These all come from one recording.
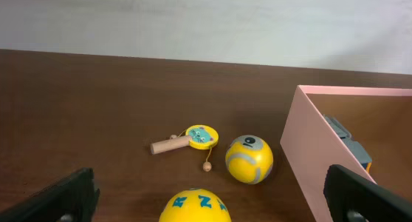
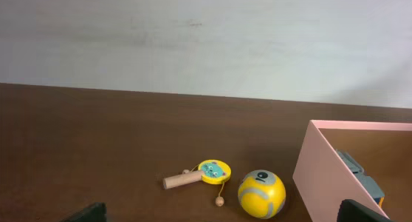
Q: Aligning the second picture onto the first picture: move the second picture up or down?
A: Up.
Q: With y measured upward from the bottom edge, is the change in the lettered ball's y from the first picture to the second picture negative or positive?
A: Negative.
